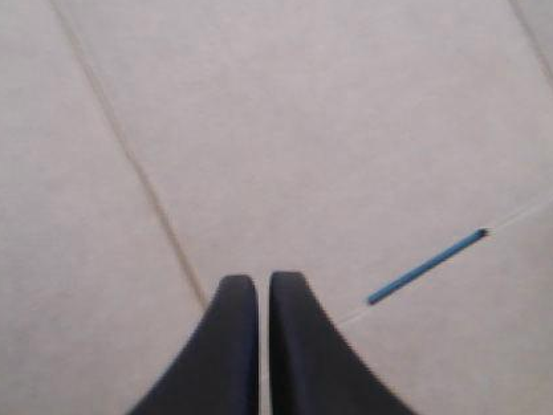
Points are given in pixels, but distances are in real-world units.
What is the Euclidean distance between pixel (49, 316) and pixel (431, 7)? Approximately 19.9cm.
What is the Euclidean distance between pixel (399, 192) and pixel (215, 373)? Approximately 19.8cm.
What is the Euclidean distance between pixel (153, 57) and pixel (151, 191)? Approximately 5.2cm.
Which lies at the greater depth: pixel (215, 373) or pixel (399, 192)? Looks like pixel (399, 192).
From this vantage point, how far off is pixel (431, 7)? Roughly 28.1cm from the viewpoint.
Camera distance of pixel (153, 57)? Maybe 25.0cm.
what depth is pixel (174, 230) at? 24.9cm.
